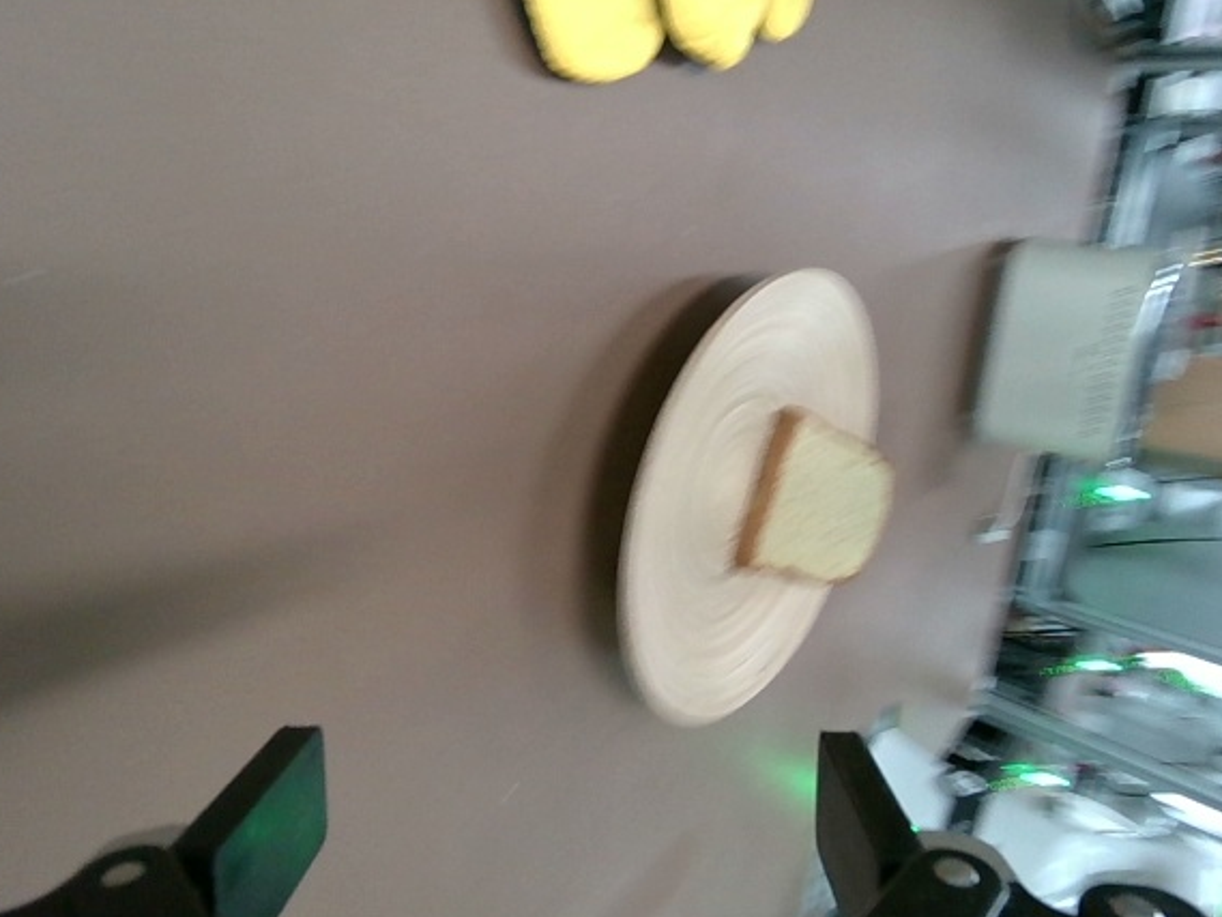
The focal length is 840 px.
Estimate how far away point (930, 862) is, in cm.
10.8
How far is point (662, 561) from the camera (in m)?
0.46
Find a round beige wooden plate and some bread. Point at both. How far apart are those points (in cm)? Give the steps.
Round beige wooden plate: pixel (709, 628), depth ≈ 54.4 cm
Bread: pixel (823, 488), depth ≈ 58.7 cm
Difference across the image ≈ 12.2 cm
Depth difference = 58.7 − 54.4 = 4.3 cm
Total distance = √(difference across the image² + depth difference²) = √(12.2² + 4.3²) = 12.9 cm
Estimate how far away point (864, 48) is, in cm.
59.2
